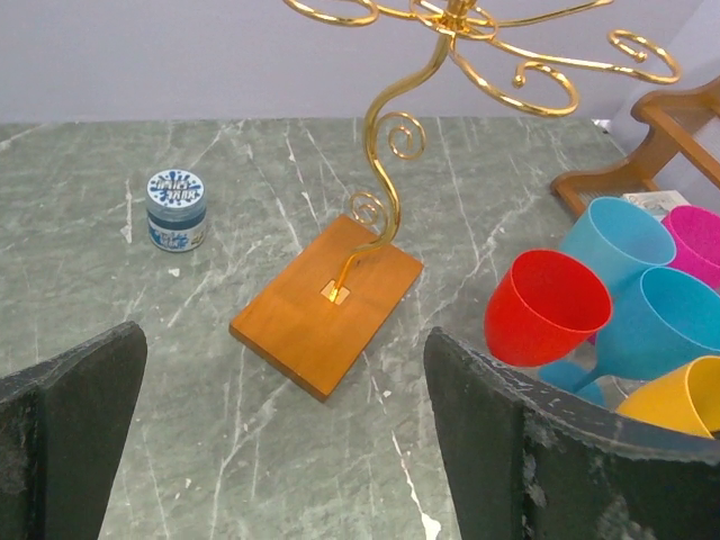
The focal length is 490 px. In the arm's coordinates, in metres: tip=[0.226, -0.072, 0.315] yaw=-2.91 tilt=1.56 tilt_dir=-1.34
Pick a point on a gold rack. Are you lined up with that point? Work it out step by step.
Gold rack: pixel (313, 331)
Where the gripper would land if lowered straight down: (226, 529)
Gap right in the picture ≈ 0.067 m
Gap up in the picture ≈ 0.179 m
Picture right, in the arm's axes = (cos(yaw), sin(yaw)) = (cos(-2.91), sin(-2.91)) = (-0.973, -0.230)
Picture up, in the arm's axes = (-sin(yaw), cos(yaw)) = (0.230, -0.973)
Move = gap right × picture right + gap up × picture up = 0.067 × (-0.973, -0.230) + 0.179 × (0.230, -0.973) = (-0.024, -0.190) m
Target = tip + move = (0.226, -0.072) + (-0.024, -0.190) = (0.202, -0.262) m
Distance to move = √((-0.024)² + (-0.190)²) = 0.192 m
Lined up (within 0.02 m)? 0.192 ≥ 0.02, so no
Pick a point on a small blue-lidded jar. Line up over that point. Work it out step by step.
Small blue-lidded jar: pixel (173, 188)
Where the gripper would land if lowered straight down: (226, 529)
Gap right in the picture ≈ -0.092 m
Gap up in the picture ≈ 0.306 m
Picture right, in the arm's axes = (cos(yaw), sin(yaw)) = (cos(-2.91), sin(-2.91)) = (-0.973, -0.230)
Picture up, in the arm's axes = (-sin(yaw), cos(yaw)) = (0.230, -0.973)
Move = gap right × picture right + gap up × picture up = -0.092 × (-0.973, -0.230) + 0.306 × (0.230, -0.973) = (0.160, -0.277) m
Target = tip + move = (0.226, -0.072) + (0.160, -0.277) = (0.386, -0.349) m
Distance to move = √(0.160² + (-0.277)²) = 0.320 m
Lined up before the move (within 0.02 m)? 0.320 ≥ 0.02, so no
